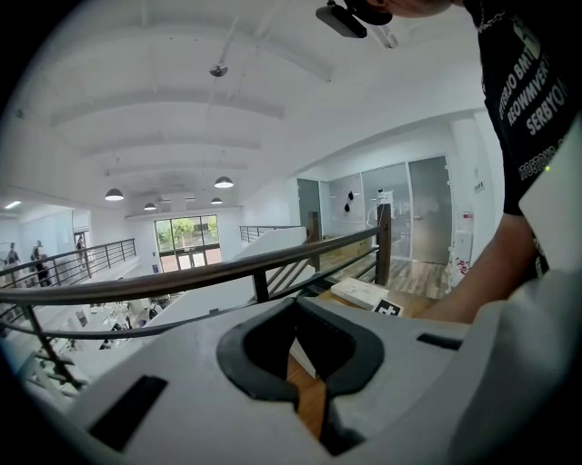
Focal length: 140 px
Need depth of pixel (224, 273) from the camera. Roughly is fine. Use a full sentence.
Pixel (224, 273) has a depth from the camera of 51 centimetres.

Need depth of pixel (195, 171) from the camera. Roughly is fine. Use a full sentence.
Pixel (195, 171) has a depth from the camera of 452 centimetres.

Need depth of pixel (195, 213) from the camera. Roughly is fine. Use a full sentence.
Pixel (195, 213) has a depth from the camera of 574 centimetres.

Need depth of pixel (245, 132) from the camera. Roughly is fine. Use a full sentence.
Pixel (245, 132) has a depth from the camera of 336 centimetres.

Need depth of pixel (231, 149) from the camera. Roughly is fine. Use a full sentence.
Pixel (231, 149) has a depth from the camera of 399 centimetres.

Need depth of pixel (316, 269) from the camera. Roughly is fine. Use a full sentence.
Pixel (316, 269) has a depth from the camera of 291 centimetres.

